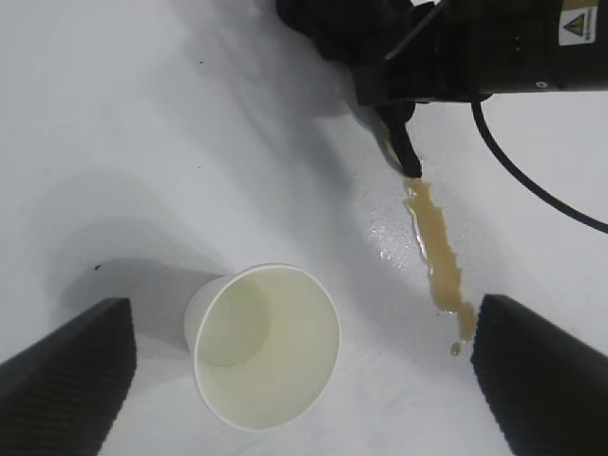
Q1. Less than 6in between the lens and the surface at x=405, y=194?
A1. no

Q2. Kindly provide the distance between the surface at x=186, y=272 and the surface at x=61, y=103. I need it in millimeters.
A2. ~111mm

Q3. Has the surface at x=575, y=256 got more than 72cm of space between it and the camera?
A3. no

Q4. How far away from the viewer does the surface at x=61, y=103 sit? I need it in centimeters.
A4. Close to 25.7cm.

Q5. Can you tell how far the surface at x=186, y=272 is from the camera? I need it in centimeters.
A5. I'd say 28.0cm.

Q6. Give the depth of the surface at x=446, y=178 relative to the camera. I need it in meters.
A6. Somewhere near 0.366m.

